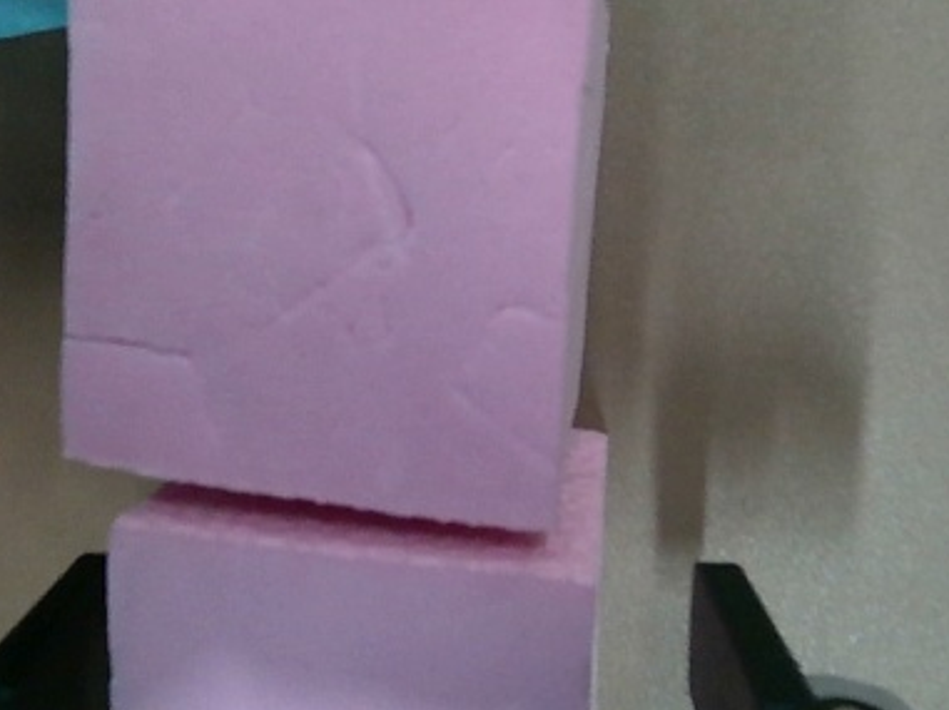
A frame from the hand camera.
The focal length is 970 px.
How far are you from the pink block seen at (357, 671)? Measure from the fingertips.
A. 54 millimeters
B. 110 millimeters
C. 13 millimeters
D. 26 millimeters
A

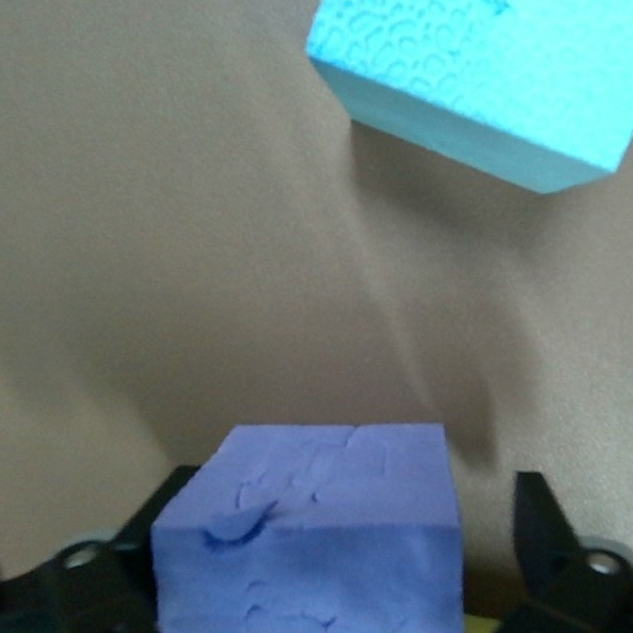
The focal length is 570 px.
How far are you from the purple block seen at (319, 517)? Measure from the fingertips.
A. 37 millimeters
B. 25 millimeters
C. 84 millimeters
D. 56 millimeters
D

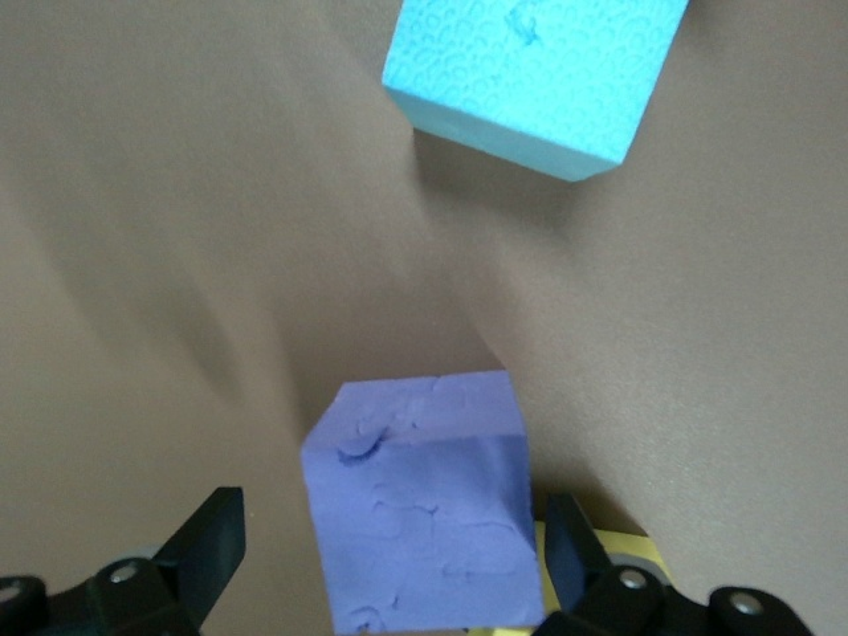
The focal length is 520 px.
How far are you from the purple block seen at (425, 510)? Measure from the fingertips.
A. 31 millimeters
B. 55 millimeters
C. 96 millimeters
A

